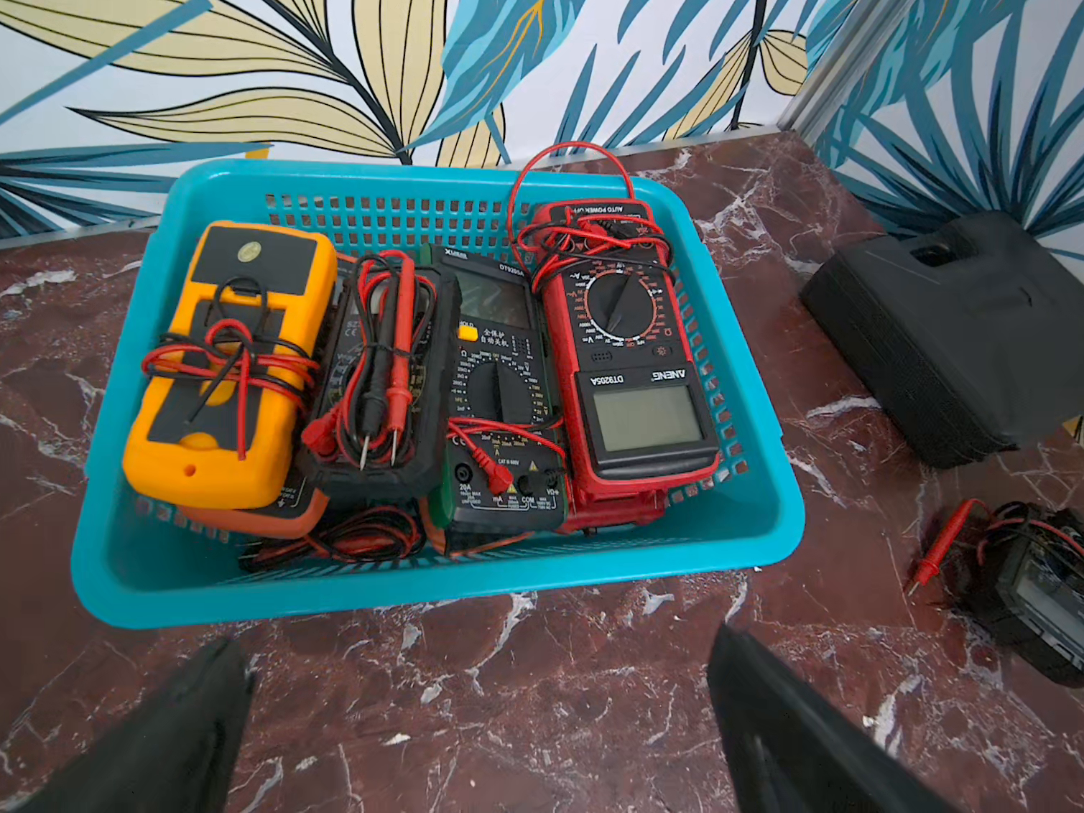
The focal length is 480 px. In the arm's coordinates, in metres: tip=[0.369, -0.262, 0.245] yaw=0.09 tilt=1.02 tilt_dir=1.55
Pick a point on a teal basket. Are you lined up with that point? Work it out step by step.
Teal basket: at (157, 574)
Where the gripper would land if lowered vertically: (414, 680)
Gap right in the picture: about -0.126 m
Gap up in the picture: about 0.038 m
Picture right, in the arm's axes = (cos(yaw), sin(yaw)) = (cos(0.09), sin(0.09)) = (0.996, 0.090)
Picture up, in the arm's axes = (-sin(yaw), cos(yaw)) = (-0.090, 0.996)
Move = gap right * picture right + gap up * picture up = -0.126 * (0.996, 0.090) + 0.038 * (-0.090, 0.996) = (-0.129, 0.027) m
New position = tip + move = (0.369, -0.262) + (-0.129, 0.027) = (0.240, -0.235) m
Distance to move = sqrt((-0.129)^2 + 0.027^2) = 0.132 m
Lined up (within 0.02 m)? 0.132 >= 0.02, so no
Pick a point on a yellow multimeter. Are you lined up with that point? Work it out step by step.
Yellow multimeter: at (262, 272)
Where the gripper would land if lowered vertically: (414, 680)
Gap right in the picture: about -0.096 m
Gap up in the picture: about 0.165 m
Picture right, in the arm's axes = (cos(yaw), sin(yaw)) = (cos(0.09), sin(0.09)) = (0.996, 0.090)
Picture up, in the arm's axes = (-sin(yaw), cos(yaw)) = (-0.090, 0.996)
Move = gap right * picture right + gap up * picture up = -0.096 * (0.996, 0.090) + 0.165 * (-0.090, 0.996) = (-0.110, 0.156) m
New position = tip + move = (0.369, -0.262) + (-0.110, 0.156) = (0.259, -0.106) m
Distance to move = sqrt((-0.110)^2 + 0.156^2) = 0.191 m
Lined up (within 0.02 m)? 0.191 >= 0.02, so no
